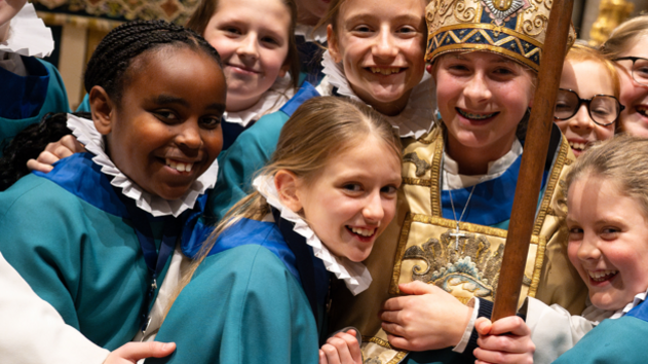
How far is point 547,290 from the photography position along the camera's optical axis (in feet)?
6.74

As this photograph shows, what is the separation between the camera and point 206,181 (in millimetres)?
2047

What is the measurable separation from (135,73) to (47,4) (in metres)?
3.36

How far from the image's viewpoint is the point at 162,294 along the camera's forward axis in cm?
202

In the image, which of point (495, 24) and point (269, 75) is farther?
point (269, 75)

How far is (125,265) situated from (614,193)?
98cm

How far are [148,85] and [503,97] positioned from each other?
0.74 metres

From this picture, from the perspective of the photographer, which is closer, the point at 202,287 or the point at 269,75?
the point at 202,287

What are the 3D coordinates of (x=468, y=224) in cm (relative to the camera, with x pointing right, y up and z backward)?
(32, -9, -205)

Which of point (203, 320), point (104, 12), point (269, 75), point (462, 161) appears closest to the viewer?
point (203, 320)

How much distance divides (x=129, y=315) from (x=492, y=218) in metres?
0.80

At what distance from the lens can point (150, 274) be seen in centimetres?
204

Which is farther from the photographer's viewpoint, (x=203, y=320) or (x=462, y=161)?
(x=462, y=161)

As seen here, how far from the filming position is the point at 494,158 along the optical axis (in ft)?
7.01

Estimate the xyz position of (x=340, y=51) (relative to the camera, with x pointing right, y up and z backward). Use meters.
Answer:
(0.04, 0.32, -2.34)

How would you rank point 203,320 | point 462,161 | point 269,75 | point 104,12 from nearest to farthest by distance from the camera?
point 203,320 → point 462,161 → point 269,75 → point 104,12

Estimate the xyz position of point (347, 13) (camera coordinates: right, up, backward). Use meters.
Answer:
(0.06, 0.41, -2.30)

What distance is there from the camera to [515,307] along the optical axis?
1.64 meters

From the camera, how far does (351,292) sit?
6.41 feet

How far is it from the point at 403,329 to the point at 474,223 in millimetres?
350

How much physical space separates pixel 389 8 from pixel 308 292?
768mm

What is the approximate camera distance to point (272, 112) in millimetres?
2459

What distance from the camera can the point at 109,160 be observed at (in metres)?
1.98
